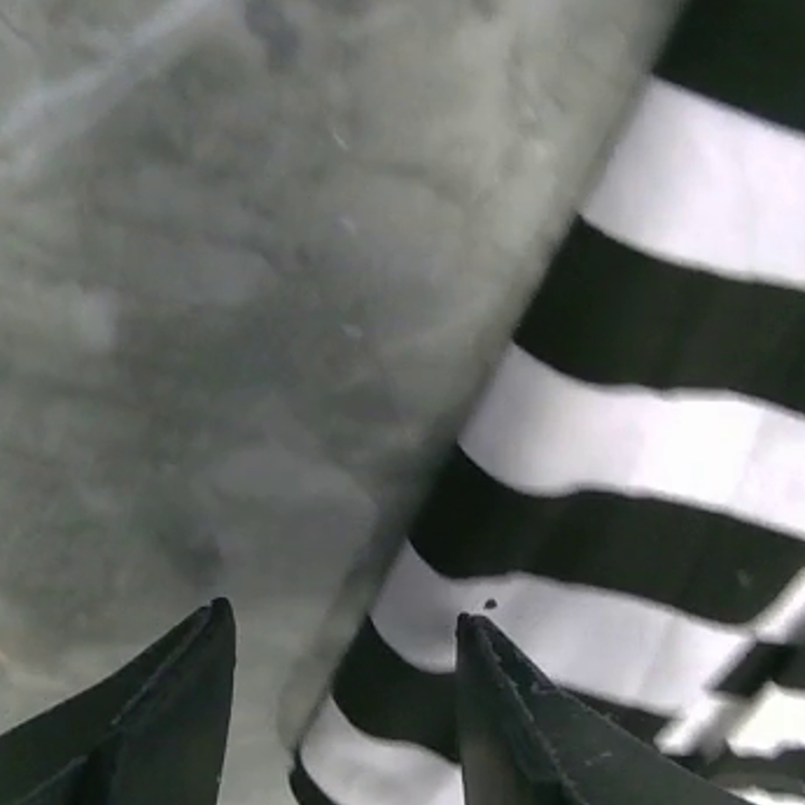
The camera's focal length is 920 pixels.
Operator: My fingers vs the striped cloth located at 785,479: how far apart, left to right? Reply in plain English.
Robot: Around 7.2cm to the right.
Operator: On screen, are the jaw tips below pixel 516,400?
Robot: Yes.
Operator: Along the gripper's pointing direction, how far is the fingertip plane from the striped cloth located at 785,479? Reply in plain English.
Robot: 1.9cm.
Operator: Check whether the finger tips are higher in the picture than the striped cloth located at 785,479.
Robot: No.
